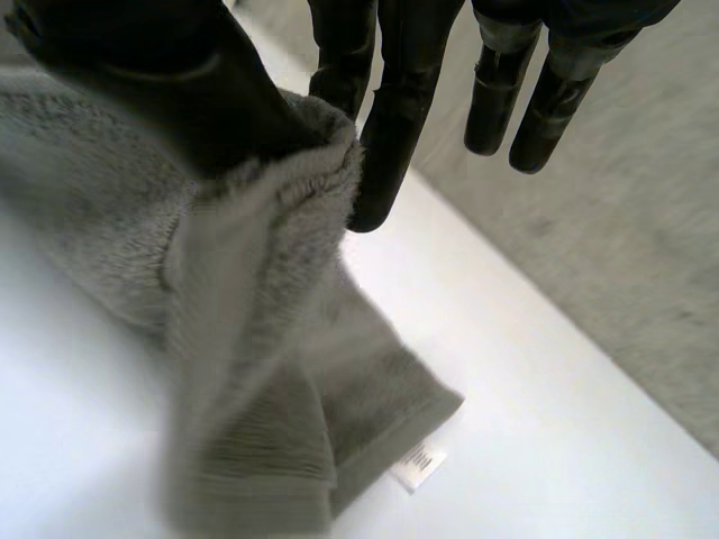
[request] How far into the scene is the surface at <680, 364>, counting from the camera, in centimeters? No need to be exact.
[reply] I'd estimate 55 cm.
[request] What's farther from the viewpoint: the surface at <670, 453> or the surface at <589, 308>?
[reply] The farther one is the surface at <589, 308>.
[request] please estimate depth for the surface at <436, 138>
Answer in centimeters. No need to be exact.
[reply] I'd say 71 cm.
[request] Which one is farther, camera-wise: the surface at <425, 353> or the surface at <669, 51>?
[reply] The surface at <669, 51> is the farther one.
[request] How far into the scene is the surface at <589, 128>, counting from the camera, in centimeters? No need to be exact.
[reply] 58 cm.
[request] Please estimate how far the surface at <589, 128> lies from the surface at <436, 138>. Answer in centimeters. No need to be exact.
[reply] Looks like 22 cm.
